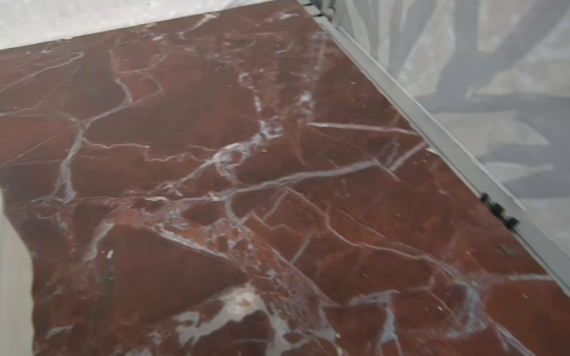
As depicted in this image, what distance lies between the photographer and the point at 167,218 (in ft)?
0.704

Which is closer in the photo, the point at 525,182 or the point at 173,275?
the point at 173,275

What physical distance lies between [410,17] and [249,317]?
0.334 metres

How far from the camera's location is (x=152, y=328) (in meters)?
0.169

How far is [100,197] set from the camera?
0.216 meters

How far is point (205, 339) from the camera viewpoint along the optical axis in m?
0.172

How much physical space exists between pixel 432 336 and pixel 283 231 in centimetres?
9.3

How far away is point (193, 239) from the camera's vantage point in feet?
0.683

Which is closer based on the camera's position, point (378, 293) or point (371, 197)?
point (378, 293)

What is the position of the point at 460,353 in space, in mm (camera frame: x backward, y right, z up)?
(-194, 85, -84)

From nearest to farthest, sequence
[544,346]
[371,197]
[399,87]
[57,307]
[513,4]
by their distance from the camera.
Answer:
[57,307], [544,346], [371,197], [513,4], [399,87]

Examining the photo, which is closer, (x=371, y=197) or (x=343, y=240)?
(x=343, y=240)

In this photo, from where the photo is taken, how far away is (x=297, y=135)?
0.282 meters

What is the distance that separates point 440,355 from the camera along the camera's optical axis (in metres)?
0.191

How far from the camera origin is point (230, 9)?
0.408m

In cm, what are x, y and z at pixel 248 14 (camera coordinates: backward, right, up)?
(-40.4, -4.7, 17.9)

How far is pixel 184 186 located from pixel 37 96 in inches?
7.18

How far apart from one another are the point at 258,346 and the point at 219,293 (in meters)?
0.034

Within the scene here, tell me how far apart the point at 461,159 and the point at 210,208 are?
9.53 inches

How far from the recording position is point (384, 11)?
16.50 inches

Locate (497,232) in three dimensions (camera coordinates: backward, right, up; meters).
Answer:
(-0.246, 0.126, -0.032)

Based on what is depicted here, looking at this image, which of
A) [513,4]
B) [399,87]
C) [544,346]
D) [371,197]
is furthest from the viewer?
[399,87]

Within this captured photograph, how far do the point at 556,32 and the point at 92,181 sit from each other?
1.112ft
